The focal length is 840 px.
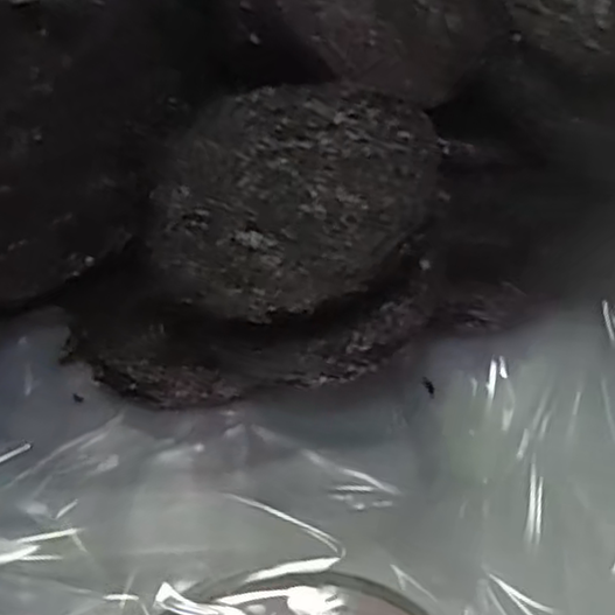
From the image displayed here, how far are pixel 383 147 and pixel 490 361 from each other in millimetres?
177

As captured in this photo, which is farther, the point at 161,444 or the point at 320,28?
the point at 320,28

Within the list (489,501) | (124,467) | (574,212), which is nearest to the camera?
(489,501)

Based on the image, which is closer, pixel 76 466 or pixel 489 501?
pixel 489 501

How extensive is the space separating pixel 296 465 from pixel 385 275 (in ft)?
0.469

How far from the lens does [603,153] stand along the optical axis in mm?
699

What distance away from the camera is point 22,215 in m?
0.684

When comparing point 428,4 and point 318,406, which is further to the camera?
point 428,4

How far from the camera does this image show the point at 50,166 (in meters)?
0.683

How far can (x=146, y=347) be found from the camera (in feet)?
2.090

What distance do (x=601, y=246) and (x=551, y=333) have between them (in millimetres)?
87

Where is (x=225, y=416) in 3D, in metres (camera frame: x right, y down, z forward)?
(-0.060, 0.081, 0.624)

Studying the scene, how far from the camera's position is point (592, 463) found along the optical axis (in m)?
0.564

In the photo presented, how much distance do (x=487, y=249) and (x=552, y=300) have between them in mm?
76

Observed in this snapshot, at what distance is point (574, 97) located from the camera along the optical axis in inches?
28.15

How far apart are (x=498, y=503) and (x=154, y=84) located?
16.74 inches

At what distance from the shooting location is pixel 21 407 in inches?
27.64

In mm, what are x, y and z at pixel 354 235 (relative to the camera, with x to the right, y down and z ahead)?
(31, -46, 563)

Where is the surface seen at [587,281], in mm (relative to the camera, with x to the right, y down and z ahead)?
(224, -20, 671)

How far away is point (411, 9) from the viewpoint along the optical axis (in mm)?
730

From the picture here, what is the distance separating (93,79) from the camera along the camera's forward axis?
69.3cm

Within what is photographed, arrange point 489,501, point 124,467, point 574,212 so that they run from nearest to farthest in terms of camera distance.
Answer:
point 489,501 → point 124,467 → point 574,212

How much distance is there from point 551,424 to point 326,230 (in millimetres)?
212
